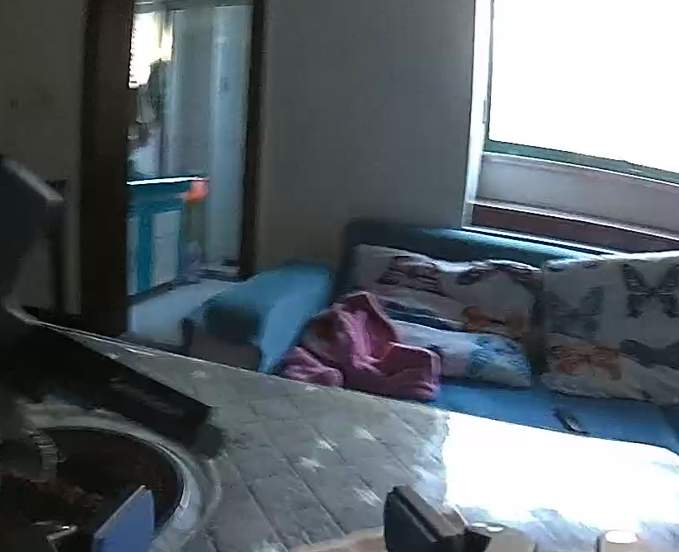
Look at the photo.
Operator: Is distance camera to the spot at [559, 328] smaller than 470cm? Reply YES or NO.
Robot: YES.
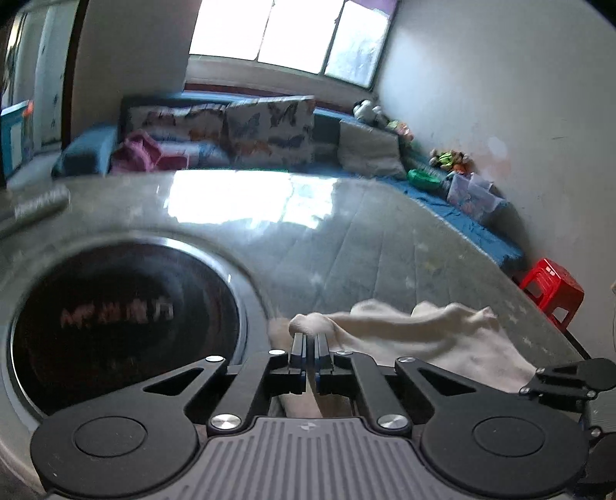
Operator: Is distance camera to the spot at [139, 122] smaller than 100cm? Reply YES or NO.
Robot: NO.
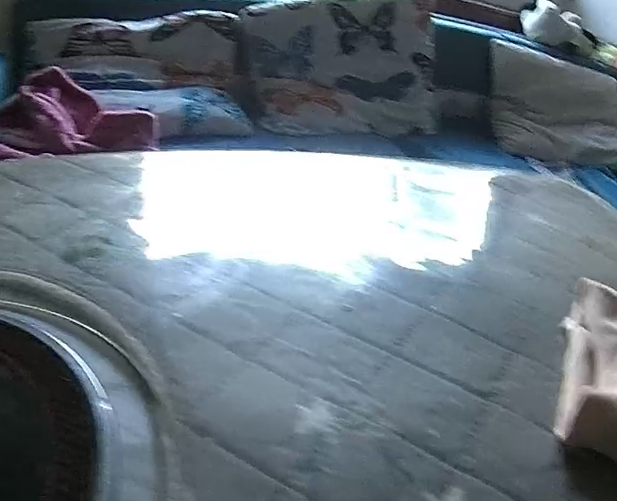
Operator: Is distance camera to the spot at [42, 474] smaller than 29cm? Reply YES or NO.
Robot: YES.
